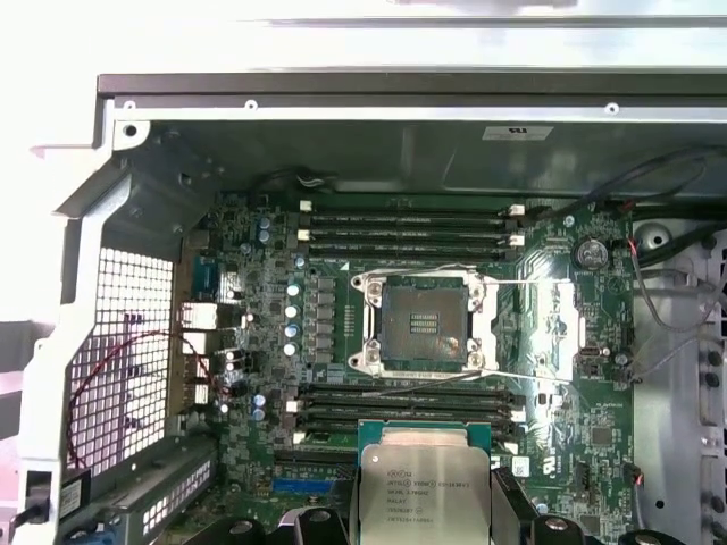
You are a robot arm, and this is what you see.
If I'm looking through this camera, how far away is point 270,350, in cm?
32.0 cm or so.

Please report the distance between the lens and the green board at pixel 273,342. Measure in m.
Depth: 0.320 m.

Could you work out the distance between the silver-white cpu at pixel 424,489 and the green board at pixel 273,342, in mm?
Close to 199 mm.

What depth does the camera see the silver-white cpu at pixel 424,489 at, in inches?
About 5.5 in from the camera.

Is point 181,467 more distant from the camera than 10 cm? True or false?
True.

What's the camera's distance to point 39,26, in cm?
It's about 18.1 cm away.

